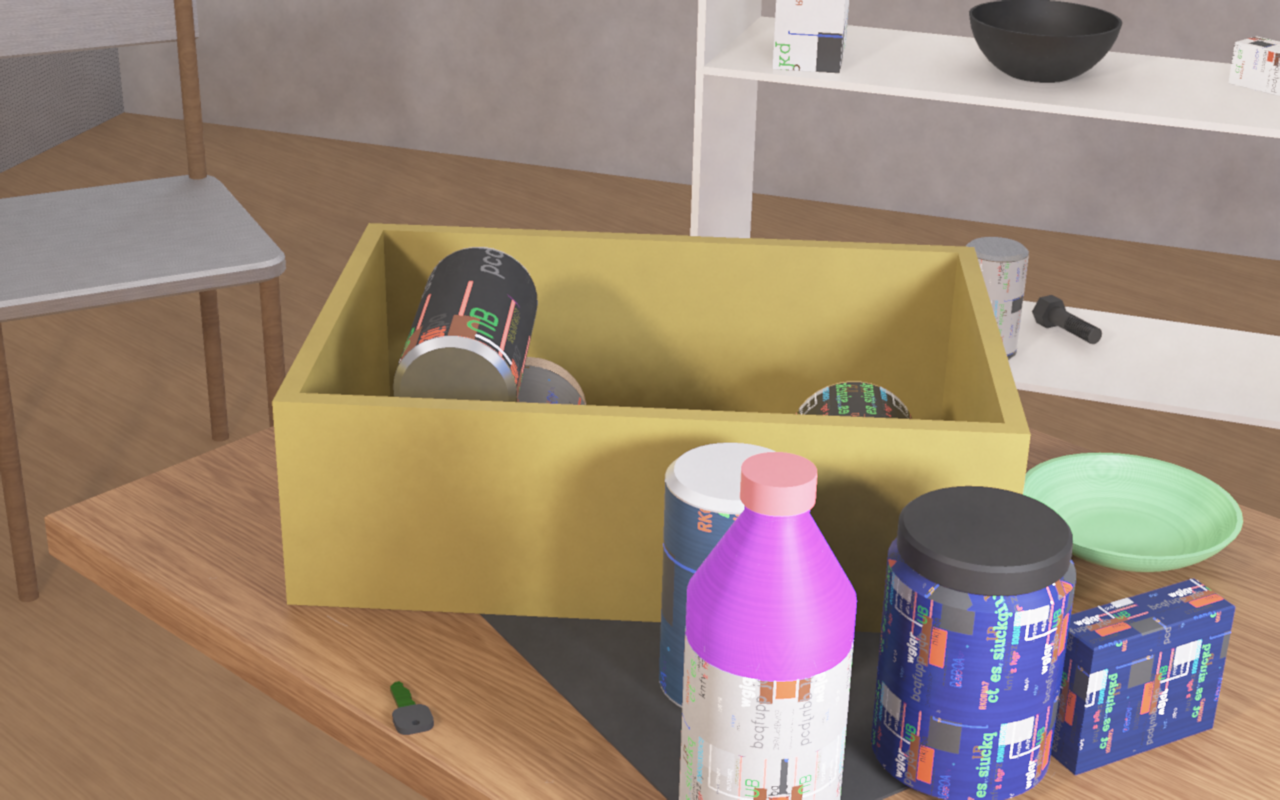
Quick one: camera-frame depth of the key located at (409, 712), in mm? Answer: 897 mm
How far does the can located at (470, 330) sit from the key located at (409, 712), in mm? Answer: 206 mm
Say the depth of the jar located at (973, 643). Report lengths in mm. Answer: 801 mm
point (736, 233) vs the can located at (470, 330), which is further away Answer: point (736, 233)
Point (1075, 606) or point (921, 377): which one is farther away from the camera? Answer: point (921, 377)
